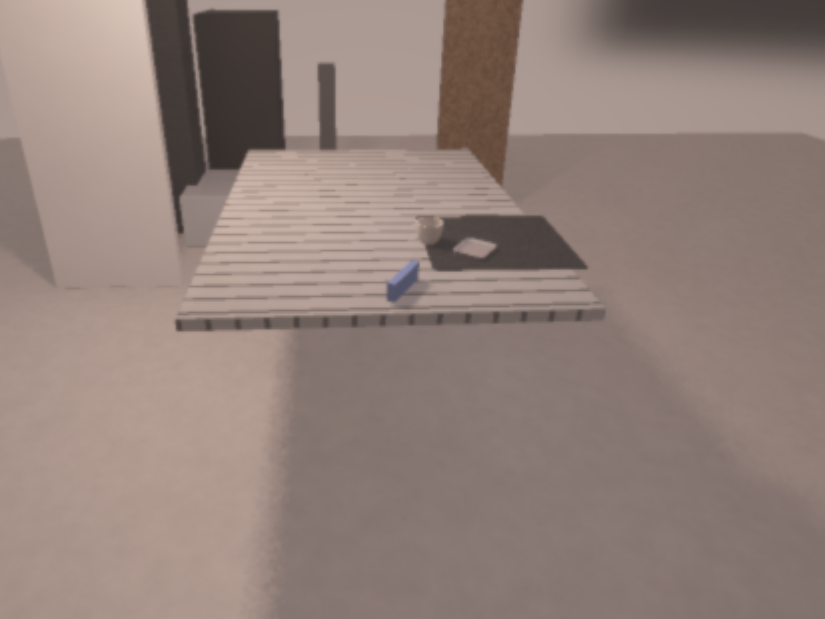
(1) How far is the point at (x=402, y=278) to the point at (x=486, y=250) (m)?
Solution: 0.30
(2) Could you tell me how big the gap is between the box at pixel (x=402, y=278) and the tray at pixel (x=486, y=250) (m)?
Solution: 0.15
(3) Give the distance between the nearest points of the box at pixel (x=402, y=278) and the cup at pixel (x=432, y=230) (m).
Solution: 0.17
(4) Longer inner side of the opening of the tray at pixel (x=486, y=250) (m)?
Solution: 0.09
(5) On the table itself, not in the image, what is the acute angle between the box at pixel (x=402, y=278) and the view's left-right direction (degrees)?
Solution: 66
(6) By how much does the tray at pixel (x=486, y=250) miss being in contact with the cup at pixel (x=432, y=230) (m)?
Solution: 0.05
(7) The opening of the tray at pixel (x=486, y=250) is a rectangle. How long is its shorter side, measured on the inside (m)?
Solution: 0.07
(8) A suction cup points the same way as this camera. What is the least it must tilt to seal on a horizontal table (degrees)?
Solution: 60
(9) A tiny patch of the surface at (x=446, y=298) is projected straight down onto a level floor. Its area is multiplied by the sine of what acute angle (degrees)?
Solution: 90
